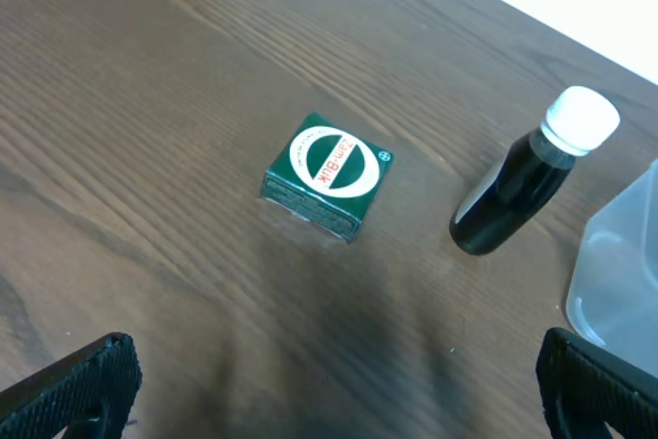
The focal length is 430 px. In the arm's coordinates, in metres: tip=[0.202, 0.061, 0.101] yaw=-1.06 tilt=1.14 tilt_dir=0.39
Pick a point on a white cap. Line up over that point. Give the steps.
White cap: pixel (581, 116)
Spot straight below the gripper: below the image
Gap right in the image: about 0.126 m
Gap up in the image: about 0.127 m
Image right, in the arm's axes = (cos(yaw), sin(yaw)) = (cos(-1.06), sin(-1.06)) = (0.489, -0.872)
Image up, in the arm's axes = (-sin(yaw), cos(yaw)) = (0.872, 0.489)
Move = gap right * image right + gap up * image up = 0.126 * (0.489, -0.872) + 0.127 * (0.872, 0.489) = (0.172, -0.048) m
Target = tip + move = (0.202, 0.061) + (0.172, -0.048) = (0.374, 0.013) m
Distance to move = sqrt(0.172^2 + (-0.048)^2) = 0.179 m
Lined up to begin with (within 0.02 m)? 0.179 >= 0.02, so no
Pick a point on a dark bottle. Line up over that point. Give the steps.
Dark bottle: pixel (517, 186)
Spot straight below the gripper: below the image
Gap right in the image: about 0.122 m
Gap up in the image: about 0.122 m
Image right, in the arm's axes = (cos(yaw), sin(yaw)) = (cos(-1.06), sin(-1.06)) = (0.489, -0.872)
Image up, in the arm's axes = (-sin(yaw), cos(yaw)) = (0.872, 0.489)
Move = gap right * image right + gap up * image up = 0.122 * (0.489, -0.872) + 0.122 * (0.872, 0.489) = (0.166, -0.047) m
Target = tip + move = (0.202, 0.061) + (0.166, -0.047) = (0.368, 0.014) m
Distance to move = sqrt(0.166^2 + (-0.047)^2) = 0.173 m
Lined up to begin with (within 0.02 m)? 0.173 >= 0.02, so no
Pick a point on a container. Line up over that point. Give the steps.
Container: pixel (654, 302)
Spot straight below the gripper: below the image
Gap right in the image: about 0.198 m
Gap up in the image: about 0.067 m
Image right, in the arm's axes = (cos(yaw), sin(yaw)) = (cos(-1.06), sin(-1.06)) = (0.489, -0.872)
Image up, in the arm's axes = (-sin(yaw), cos(yaw)) = (0.872, 0.489)
Move = gap right * image right + gap up * image up = 0.198 * (0.489, -0.872) + 0.067 * (0.872, 0.489) = (0.155, -0.140) m
Target = tip + move = (0.202, 0.061) + (0.155, -0.140) = (0.357, -0.079) m
Distance to move = sqrt(0.155^2 + (-0.140)^2) = 0.209 m
Lined up to begin with (within 0.02 m)? 0.209 >= 0.02, so no
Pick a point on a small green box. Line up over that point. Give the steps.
Small green box: pixel (329, 169)
Spot straight below the gripper: below the image
Gap right in the image: about 0.025 m
Gap up in the image: about 0.140 m
Image right, in the arm's axes = (cos(yaw), sin(yaw)) = (cos(-1.06), sin(-1.06)) = (0.489, -0.872)
Image up, in the arm's axes = (-sin(yaw), cos(yaw)) = (0.872, 0.489)
Move = gap right * image right + gap up * image up = 0.025 * (0.489, -0.872) + 0.140 * (0.872, 0.489) = (0.134, 0.047) m
Target = tip + move = (0.202, 0.061) + (0.134, 0.047) = (0.336, 0.108) m
Distance to move = sqrt(0.134^2 + 0.047^2) = 0.142 m
Lined up to begin with (within 0.02 m)? 0.142 >= 0.02, so no
